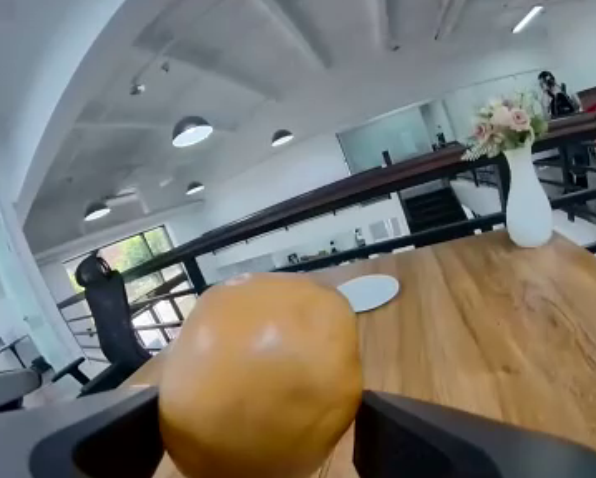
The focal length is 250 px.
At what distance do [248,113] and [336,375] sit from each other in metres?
5.946

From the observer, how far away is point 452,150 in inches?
25.60

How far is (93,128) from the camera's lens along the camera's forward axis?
9.535 feet

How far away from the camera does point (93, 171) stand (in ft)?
13.317

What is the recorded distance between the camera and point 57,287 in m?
3.578

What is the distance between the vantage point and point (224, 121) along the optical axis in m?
5.070

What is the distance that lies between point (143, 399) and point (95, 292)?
1538 mm

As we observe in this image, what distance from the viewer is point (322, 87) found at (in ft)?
15.544

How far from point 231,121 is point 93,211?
11.155 ft

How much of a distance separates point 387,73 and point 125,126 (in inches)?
184.28

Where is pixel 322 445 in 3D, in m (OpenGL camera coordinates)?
(0.010, -0.064, -0.063)

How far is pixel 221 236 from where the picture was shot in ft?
3.193

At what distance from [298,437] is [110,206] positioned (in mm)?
5628

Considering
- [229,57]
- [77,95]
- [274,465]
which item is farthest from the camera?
[229,57]

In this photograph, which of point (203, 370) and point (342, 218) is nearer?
point (203, 370)

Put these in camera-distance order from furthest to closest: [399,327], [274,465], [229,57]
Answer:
[229,57]
[399,327]
[274,465]

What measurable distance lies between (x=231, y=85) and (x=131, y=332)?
428.3 cm

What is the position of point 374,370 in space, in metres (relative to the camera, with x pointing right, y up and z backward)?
(0.111, -0.181, -0.319)

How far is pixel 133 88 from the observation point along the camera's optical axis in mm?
2266

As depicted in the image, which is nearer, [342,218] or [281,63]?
[281,63]

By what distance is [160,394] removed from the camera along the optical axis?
63mm

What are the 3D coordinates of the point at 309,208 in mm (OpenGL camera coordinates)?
(39, 101, -828)

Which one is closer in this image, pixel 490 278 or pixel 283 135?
pixel 490 278
